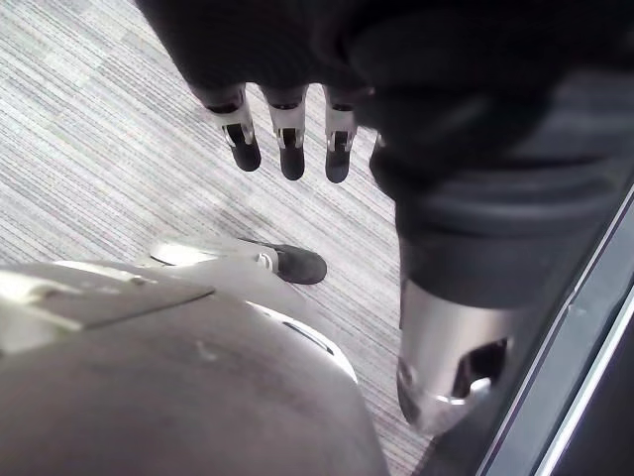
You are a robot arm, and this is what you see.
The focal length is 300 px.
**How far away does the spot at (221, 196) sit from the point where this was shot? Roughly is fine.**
22 in.

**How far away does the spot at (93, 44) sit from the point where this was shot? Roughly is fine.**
21 in.

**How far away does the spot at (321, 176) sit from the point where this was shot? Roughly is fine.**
23 in.

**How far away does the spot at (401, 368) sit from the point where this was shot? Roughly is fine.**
4 in.

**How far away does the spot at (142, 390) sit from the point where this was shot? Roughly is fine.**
3 in.

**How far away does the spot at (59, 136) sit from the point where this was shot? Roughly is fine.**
20 in.

